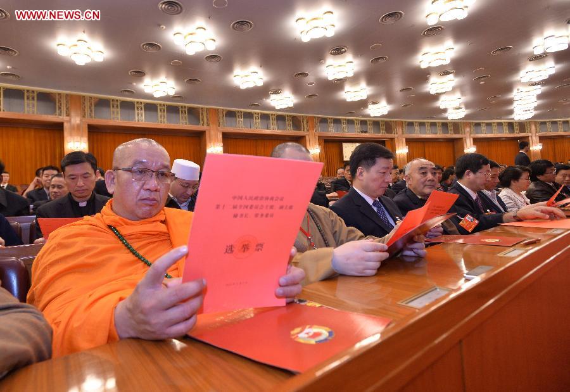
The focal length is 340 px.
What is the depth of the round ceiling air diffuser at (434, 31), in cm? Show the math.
Endpoints: (422, 33), (443, 28)
Real size: about 38.0 cm
Size in the image = sqrt((443 - 422)^2 + (33 - 28)^2) = 22 px
Depth = focal length * real size / size in the image = 340 * 38.0 / 22 = 587.3 cm
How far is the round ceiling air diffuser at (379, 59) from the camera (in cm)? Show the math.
Endpoints: (369, 61), (388, 57)
Real size: about 37.5 cm
Size in the image = sqrt((388 - 369)^2 + (61 - 57)^2) = 19 px
Depth = focal length * real size / size in the image = 340 * 37.5 / 19 = 671.1 cm
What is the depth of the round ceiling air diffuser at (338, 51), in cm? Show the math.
Endpoints: (329, 52), (347, 49)
Real size: about 34.6 cm
Size in the image = sqrt((347 - 329)^2 + (52 - 49)^2) = 18 px
Depth = focal length * real size / size in the image = 340 * 34.6 / 18 = 653.6 cm
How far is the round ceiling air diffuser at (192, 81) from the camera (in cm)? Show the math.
Endpoints: (185, 81), (201, 81)
Real size: about 34.8 cm
Size in the image = 201 - 185 = 16 px
Depth = focal length * real size / size in the image = 340 * 34.8 / 16 = 739.5 cm
